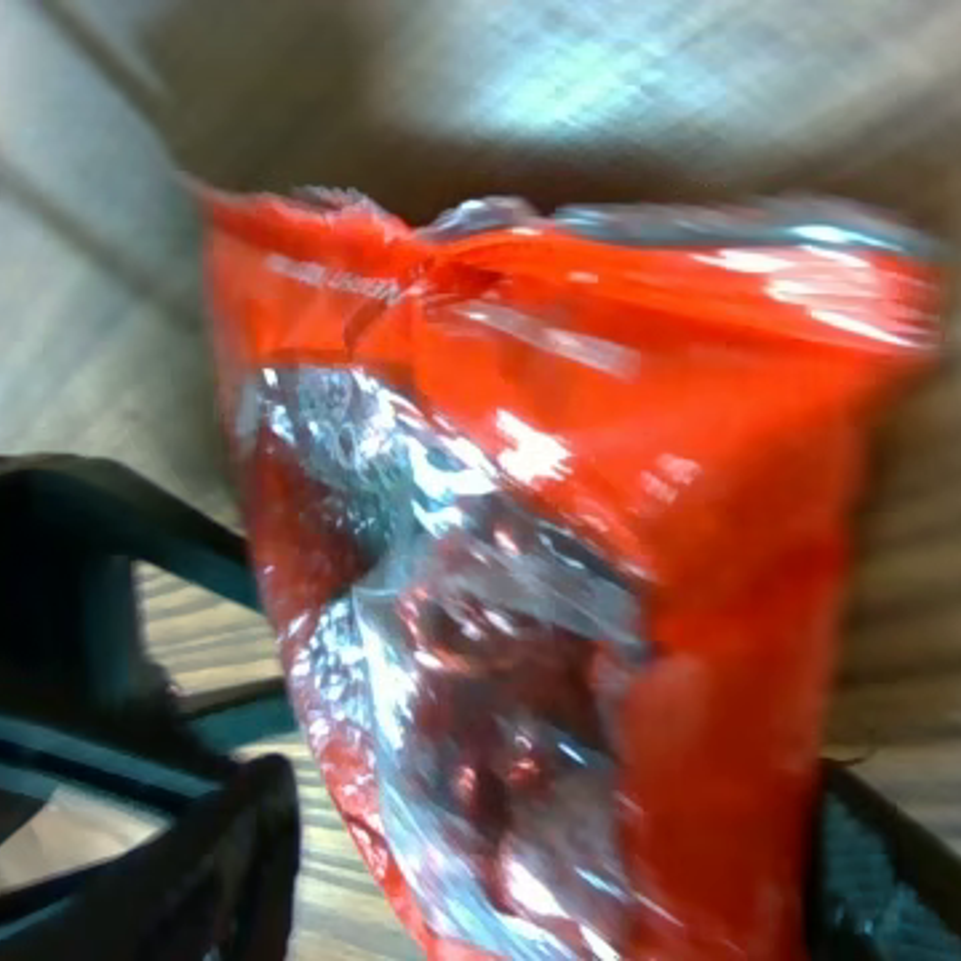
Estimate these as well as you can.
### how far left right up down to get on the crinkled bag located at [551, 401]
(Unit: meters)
0.001 m to the right; 0.041 m up

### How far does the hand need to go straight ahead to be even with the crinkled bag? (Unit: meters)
About 0.014 m

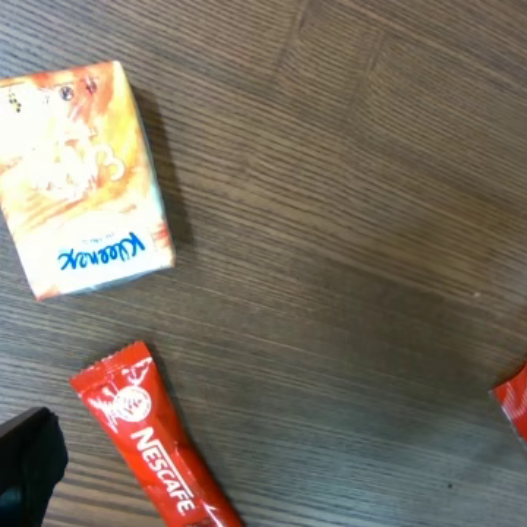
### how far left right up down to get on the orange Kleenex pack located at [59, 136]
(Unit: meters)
0.080 m to the left; 0.041 m up

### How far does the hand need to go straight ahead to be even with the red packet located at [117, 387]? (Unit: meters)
About 0.082 m

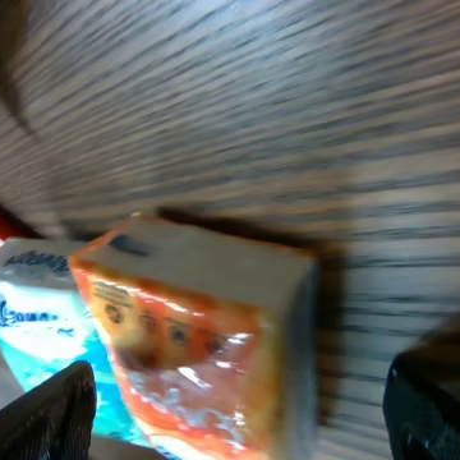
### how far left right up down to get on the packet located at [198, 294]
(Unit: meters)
0.008 m to the left; 0.028 m up

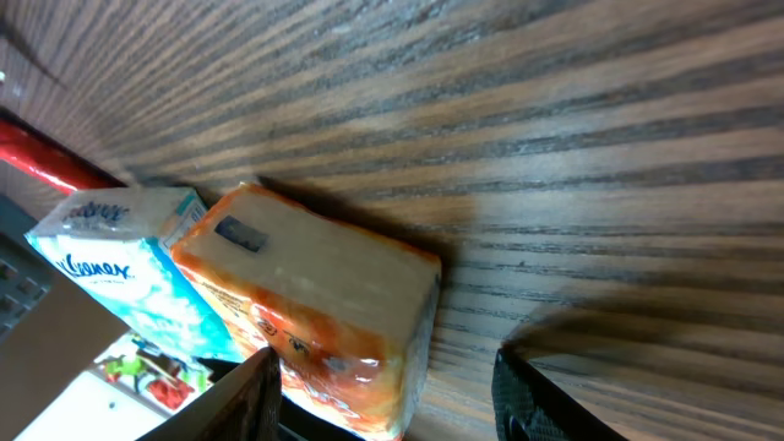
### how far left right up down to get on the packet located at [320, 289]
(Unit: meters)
0.012 m to the left; 0.029 m up

